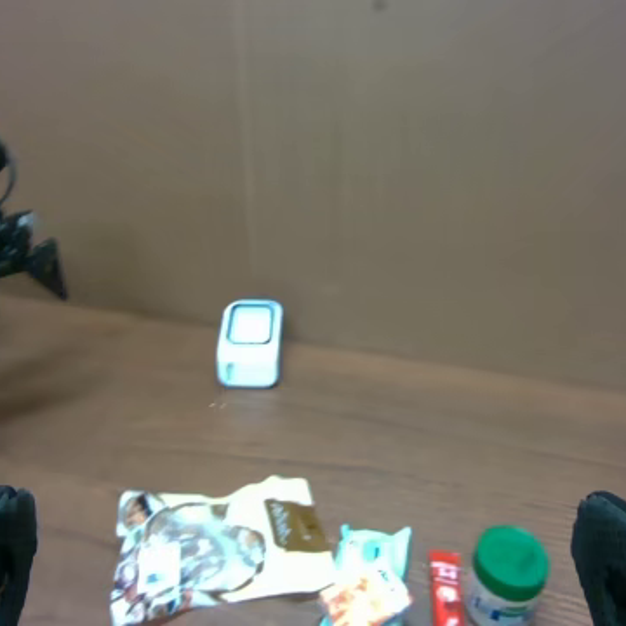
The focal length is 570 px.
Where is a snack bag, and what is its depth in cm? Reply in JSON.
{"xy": [216, 550], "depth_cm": 59.4}
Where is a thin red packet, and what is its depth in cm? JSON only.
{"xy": [440, 566], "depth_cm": 59.1}
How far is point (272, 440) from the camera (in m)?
0.77
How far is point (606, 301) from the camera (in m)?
0.78
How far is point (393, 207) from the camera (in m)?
0.81
